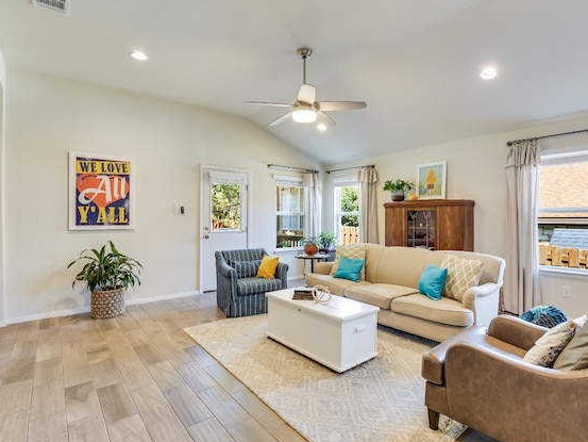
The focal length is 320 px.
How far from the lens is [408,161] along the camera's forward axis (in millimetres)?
5304

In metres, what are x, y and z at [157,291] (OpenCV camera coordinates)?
(-2.04, 1.06, 4.90)

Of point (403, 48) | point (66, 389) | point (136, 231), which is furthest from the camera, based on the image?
point (136, 231)

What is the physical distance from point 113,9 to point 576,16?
3865 millimetres

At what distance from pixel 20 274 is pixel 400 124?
5375 millimetres

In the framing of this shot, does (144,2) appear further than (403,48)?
No

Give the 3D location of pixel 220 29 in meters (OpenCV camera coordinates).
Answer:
(-0.68, -1.79, 3.02)

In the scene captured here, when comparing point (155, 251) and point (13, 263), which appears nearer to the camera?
point (13, 263)

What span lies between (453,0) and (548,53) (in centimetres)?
116

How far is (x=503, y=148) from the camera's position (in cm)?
417

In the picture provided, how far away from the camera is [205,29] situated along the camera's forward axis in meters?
3.03

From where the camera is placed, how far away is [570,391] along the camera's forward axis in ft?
4.48

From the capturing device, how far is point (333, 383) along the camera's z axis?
2.42 meters

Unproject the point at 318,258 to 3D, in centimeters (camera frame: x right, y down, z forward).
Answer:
(41, 61, 515)

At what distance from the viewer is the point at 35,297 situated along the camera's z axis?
4.10m

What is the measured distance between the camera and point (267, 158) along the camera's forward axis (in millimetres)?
6039

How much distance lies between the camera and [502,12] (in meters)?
2.64

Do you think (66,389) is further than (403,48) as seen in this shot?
No

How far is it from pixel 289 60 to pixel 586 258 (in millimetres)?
4165

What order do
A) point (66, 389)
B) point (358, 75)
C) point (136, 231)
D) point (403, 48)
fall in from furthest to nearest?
point (136, 231) > point (358, 75) > point (403, 48) > point (66, 389)

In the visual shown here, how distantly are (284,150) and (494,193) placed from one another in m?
3.72

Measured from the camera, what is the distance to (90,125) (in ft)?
14.6

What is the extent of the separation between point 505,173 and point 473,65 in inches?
63.3
